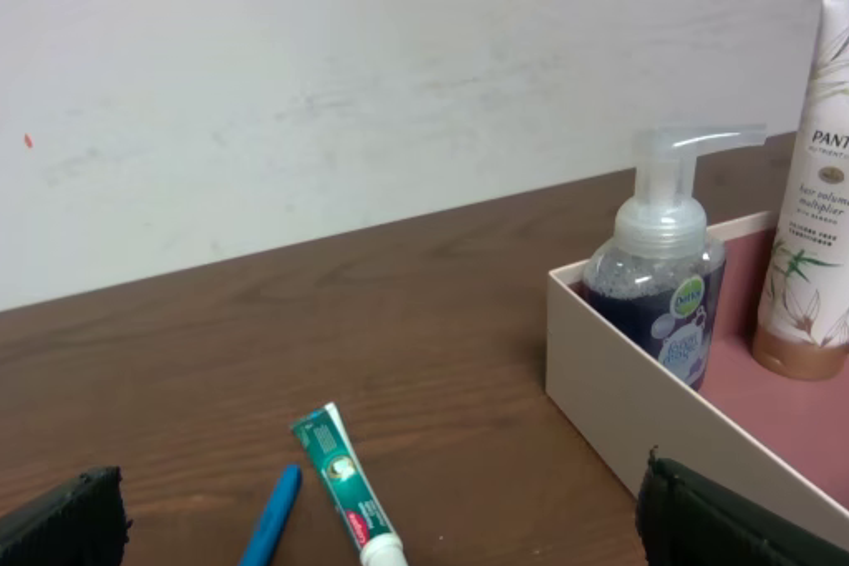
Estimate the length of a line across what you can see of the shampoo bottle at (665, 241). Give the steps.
Actual size ≈ 5.9 cm
Opposite edges: (616, 228), (725, 257)
Size in pixels = √((725 - 616)² + (257 - 228)²) = 113 px
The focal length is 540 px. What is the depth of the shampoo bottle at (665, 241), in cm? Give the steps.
Depth = focal length · actual size / size in pixels = 540 · 5.9 / 113 = 28.2 cm
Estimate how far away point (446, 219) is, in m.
0.617
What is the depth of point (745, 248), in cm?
33.2
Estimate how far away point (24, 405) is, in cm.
43.6
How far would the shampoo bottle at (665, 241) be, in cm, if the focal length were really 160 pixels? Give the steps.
Depth = focal length · actual size / size in pixels = 160 · 5.9 / 113 = 8.4 cm
